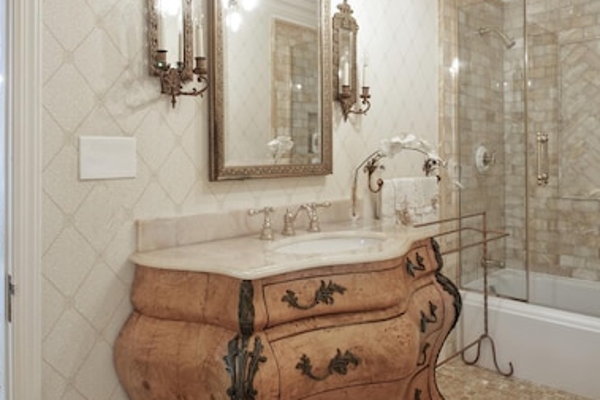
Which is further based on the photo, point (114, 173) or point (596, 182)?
point (596, 182)

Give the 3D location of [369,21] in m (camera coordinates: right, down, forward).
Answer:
(0.36, -0.94, 2.53)

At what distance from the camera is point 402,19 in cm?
279

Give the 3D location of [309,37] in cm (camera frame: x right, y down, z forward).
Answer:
(4, -72, 215)

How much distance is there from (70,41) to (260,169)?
2.75 feet

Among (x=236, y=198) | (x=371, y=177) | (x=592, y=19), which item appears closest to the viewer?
(x=236, y=198)

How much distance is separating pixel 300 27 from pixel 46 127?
1.15 meters

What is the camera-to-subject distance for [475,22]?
11.0 ft

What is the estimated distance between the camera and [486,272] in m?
3.22

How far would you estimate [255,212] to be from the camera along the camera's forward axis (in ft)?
6.33

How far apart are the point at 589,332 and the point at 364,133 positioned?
152 centimetres

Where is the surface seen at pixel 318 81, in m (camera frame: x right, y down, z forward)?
(0.08, -0.54, 2.22)

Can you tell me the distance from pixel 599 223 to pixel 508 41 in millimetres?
1382

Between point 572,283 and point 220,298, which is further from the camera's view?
point 572,283

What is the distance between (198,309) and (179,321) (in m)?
0.09

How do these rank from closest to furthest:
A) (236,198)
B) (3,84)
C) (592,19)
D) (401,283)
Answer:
(3,84) → (401,283) → (236,198) → (592,19)

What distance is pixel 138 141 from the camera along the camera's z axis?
160cm

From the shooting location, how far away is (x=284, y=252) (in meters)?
1.64

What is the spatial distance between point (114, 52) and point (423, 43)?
204 cm

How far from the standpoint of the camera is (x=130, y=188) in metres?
1.59

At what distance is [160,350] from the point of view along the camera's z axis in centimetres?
143

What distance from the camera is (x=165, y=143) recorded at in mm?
1671
